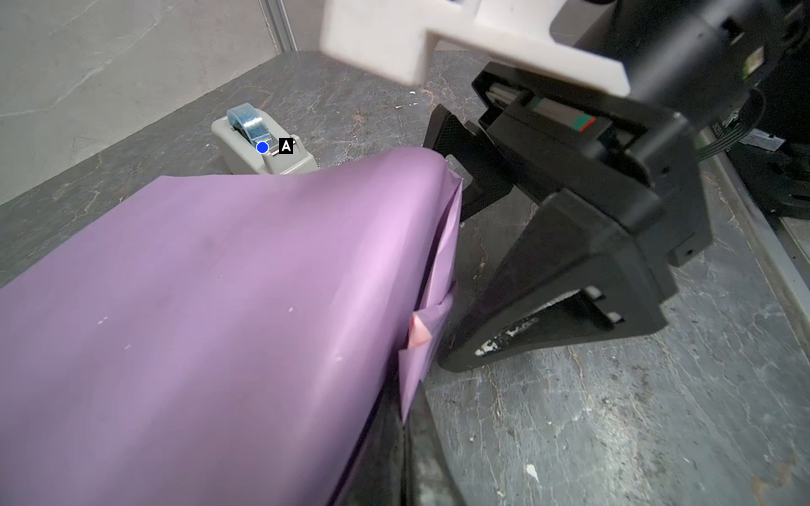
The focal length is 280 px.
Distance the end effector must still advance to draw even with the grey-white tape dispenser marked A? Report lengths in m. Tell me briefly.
Still 0.228 m.
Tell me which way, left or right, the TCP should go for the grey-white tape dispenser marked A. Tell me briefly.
Left, I think.
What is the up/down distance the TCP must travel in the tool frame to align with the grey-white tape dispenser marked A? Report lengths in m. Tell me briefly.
Offset is 0.039 m up.
